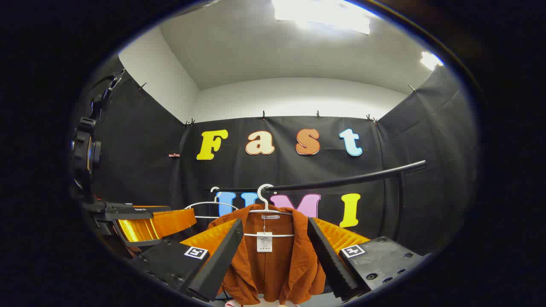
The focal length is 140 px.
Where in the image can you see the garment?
(273, 264)

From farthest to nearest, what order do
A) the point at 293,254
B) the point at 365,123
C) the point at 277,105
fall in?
the point at 277,105 → the point at 365,123 → the point at 293,254

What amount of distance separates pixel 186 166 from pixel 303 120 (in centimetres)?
115.9

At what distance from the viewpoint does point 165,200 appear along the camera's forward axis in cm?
79.8

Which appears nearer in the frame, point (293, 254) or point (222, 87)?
point (293, 254)

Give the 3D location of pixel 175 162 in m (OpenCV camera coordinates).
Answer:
(-0.914, 0.060, 1.018)

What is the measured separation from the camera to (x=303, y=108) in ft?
5.566

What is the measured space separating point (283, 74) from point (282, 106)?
2.895 feet

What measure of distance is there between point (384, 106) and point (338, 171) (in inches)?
79.05

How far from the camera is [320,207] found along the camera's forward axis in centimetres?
83.2

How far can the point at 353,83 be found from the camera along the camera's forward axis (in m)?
1.934

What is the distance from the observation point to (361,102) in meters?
1.708

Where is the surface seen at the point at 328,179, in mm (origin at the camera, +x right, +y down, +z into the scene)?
(401, 192, 923)

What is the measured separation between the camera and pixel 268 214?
0.398 metres

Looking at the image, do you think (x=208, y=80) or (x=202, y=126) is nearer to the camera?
(x=202, y=126)

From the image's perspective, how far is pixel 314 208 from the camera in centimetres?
83.3

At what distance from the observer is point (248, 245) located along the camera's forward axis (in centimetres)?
34.9

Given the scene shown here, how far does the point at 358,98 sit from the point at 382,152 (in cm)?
136.6
